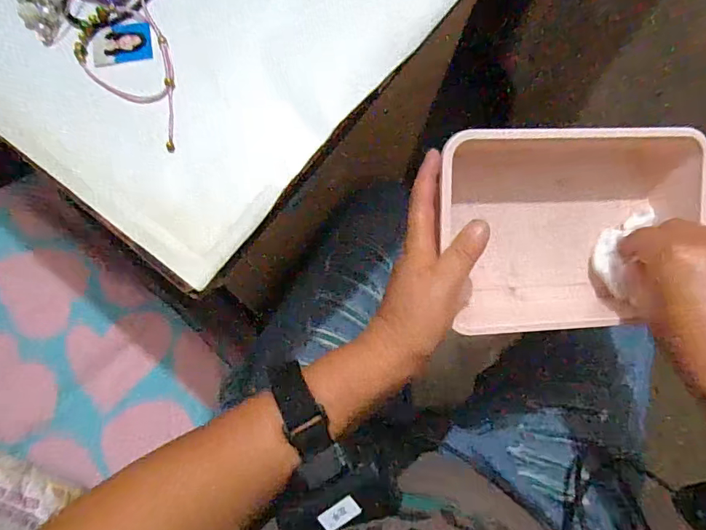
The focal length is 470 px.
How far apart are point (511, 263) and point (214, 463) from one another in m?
0.264

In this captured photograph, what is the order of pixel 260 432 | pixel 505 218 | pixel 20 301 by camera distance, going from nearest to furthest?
pixel 260 432 < pixel 505 218 < pixel 20 301

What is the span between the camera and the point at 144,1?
0.978 feet

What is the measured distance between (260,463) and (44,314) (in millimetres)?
385

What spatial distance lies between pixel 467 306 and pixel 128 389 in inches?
15.28

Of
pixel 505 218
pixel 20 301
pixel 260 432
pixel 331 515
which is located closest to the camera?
pixel 331 515

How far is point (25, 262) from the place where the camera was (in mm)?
526

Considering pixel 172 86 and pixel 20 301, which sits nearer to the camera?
pixel 172 86

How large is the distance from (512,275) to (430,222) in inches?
3.97

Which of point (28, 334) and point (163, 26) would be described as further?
point (28, 334)

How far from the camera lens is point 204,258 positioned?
0.270 metres

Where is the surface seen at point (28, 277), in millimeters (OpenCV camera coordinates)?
(-363, 13, 527)

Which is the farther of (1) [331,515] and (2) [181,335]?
(2) [181,335]

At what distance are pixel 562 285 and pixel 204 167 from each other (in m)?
0.292

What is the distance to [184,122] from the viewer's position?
286mm

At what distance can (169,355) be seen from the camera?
54.3cm

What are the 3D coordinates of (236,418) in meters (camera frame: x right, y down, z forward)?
(-0.078, 0.102, 0.320)

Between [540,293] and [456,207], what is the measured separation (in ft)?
0.323

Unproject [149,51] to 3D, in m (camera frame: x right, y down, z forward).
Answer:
(-0.129, -0.136, 0.295)

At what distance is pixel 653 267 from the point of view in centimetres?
31.3

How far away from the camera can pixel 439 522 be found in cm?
28.5

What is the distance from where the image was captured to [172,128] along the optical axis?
28.3 centimetres

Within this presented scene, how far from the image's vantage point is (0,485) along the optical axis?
403 millimetres
